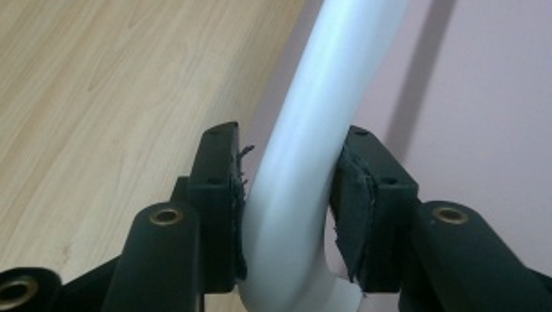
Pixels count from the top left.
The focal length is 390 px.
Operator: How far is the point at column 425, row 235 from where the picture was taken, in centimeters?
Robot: Around 7.3 centimeters
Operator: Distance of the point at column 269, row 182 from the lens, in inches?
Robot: Around 3.8 inches
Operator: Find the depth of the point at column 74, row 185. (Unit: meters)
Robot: Around 0.333 meters
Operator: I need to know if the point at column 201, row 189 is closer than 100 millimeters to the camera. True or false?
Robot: True
